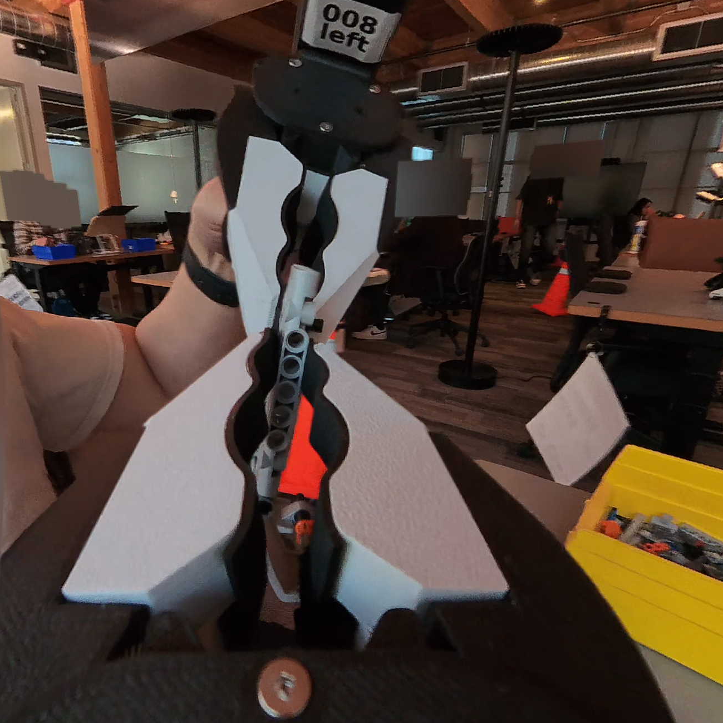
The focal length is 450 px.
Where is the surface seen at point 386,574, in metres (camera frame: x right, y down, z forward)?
(0.003, 0.031, 0.067)

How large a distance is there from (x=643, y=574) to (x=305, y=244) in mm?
405

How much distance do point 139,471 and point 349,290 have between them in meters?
0.117

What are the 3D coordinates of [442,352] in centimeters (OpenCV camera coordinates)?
(62.0, -7.1, 380.1)

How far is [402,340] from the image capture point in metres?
4.088

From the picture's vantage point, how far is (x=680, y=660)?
425mm

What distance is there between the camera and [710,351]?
1514 mm

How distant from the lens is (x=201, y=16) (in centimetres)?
334.2

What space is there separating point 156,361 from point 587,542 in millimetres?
429

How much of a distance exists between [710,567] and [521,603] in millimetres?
592

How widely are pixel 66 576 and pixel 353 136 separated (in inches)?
7.91

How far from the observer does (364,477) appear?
0.083 m

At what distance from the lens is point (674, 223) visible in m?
2.590

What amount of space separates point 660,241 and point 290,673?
9.954ft

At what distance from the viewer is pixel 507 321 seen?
16.202 ft

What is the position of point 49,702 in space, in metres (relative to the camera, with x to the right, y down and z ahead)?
(-0.034, 0.037, 0.043)

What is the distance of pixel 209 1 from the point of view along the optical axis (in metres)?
3.264

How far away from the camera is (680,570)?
398 mm
